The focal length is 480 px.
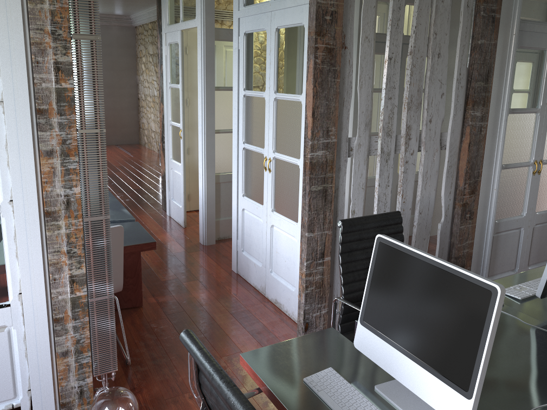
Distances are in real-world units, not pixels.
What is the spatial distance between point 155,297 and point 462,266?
2.34 meters

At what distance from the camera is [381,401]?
1.57 meters

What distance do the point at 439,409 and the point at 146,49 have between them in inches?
416

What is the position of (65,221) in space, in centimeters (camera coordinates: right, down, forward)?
(-93, 7, 215)

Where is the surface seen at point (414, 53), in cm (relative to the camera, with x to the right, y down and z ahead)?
(85, -92, 285)

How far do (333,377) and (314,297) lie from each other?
1.21m

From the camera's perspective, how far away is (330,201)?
108 inches

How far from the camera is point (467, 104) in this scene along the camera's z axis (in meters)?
3.19

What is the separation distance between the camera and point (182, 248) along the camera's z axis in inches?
193

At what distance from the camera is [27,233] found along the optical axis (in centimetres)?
210

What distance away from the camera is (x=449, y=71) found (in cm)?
500

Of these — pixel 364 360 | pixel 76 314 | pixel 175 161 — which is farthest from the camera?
pixel 175 161

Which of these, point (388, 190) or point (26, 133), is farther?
point (388, 190)

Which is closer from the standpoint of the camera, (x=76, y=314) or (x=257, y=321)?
(x=76, y=314)

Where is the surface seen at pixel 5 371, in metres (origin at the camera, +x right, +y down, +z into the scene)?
(-1.21, 0.75, 2.22)

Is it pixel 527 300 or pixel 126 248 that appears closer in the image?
pixel 527 300

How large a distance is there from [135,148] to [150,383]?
29.3ft

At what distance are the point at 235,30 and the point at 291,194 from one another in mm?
1470

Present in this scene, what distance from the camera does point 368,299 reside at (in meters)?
1.68

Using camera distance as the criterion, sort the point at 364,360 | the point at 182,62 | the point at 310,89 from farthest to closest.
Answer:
the point at 182,62, the point at 310,89, the point at 364,360

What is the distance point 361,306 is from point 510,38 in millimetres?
2443

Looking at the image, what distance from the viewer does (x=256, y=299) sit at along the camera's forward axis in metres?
3.86

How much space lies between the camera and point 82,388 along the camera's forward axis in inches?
94.0
